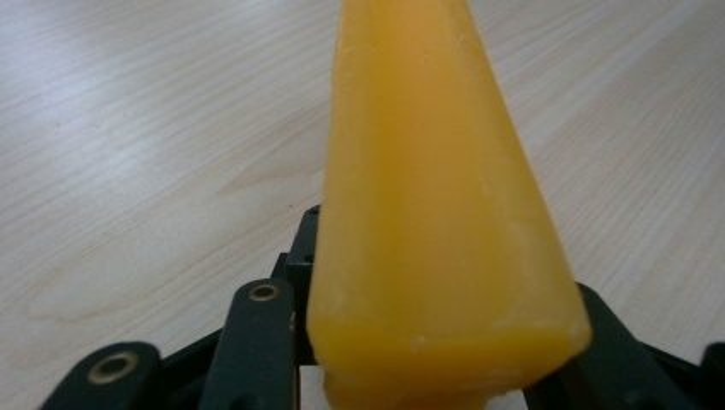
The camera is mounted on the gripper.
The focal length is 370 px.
In the real scene, the point at (221,217) and the point at (571,111) are separated by 16.5 cm, point to point.
The range from the camera to the point at (62,45) is 21.1 cm.
In terms of distance to the camera, between the point at (250,76) and the point at (221,217) the larger belongs to the point at (250,76).
Relative to the camera, the point at (110,151) sits at a depth of 16.4 cm.
Relative to the camera, the point at (88,207) sits at a depth of 14.7 cm.
From where the picture was taken, the point at (571,111) is about 17.5 cm away.
The image puts the point at (527,127) at a depth of 17.0 cm.
The distance of the point at (527,127) from the point at (88,207) is about 19.0 cm.
